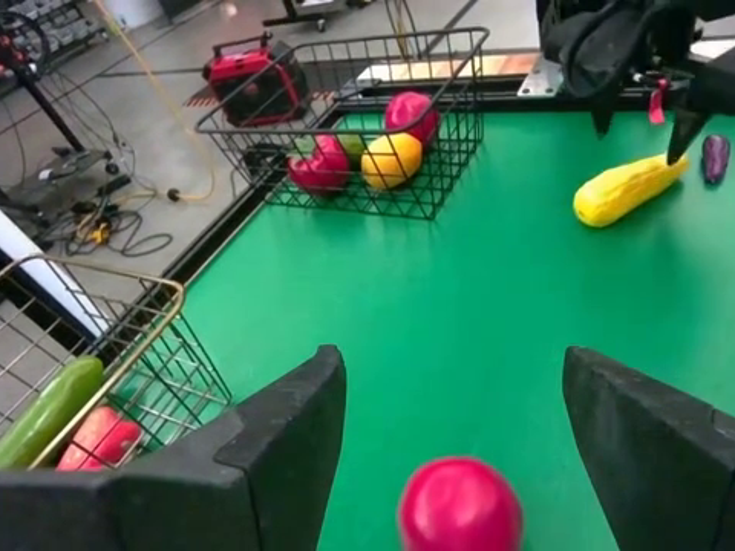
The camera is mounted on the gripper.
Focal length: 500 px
L/R of the yellow corn cob located at column 627, row 187 w.r.t. gripper:
right
end effector to the yellow corn cob located at column 627, row 187 axial (cm):
33.9
